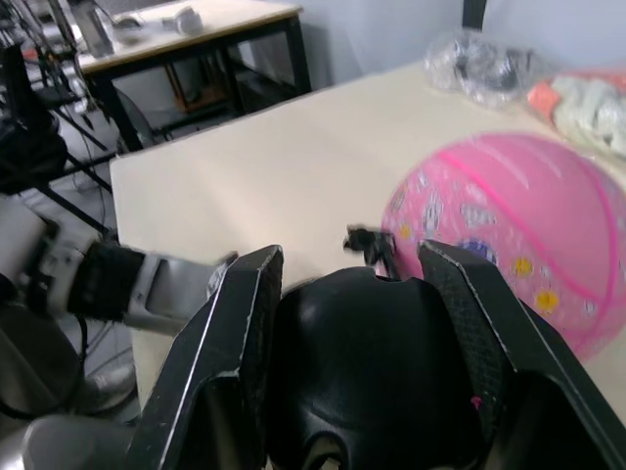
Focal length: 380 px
distance camera to pixel (427,322): 7.7 cm
the black T-handle at (377,372) → pixel (186,303) length: 25.9 cm
the black T-handle at (377,372) depth: 6.9 cm
pixel (497,89) depth: 65.0 cm
depth at pixel (320,396): 6.7 cm
pixel (558,166) distance from pixel (586,318): 9.0 cm
